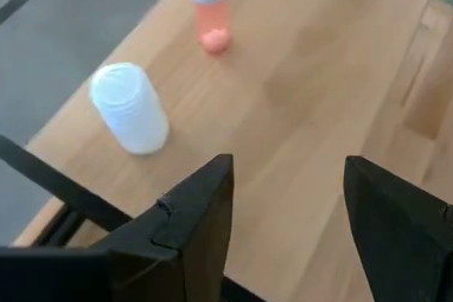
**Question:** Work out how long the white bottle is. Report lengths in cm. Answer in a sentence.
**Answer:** That's around 6.2 centimeters.

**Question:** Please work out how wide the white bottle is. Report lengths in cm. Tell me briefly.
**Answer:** About 3.2 centimeters across.

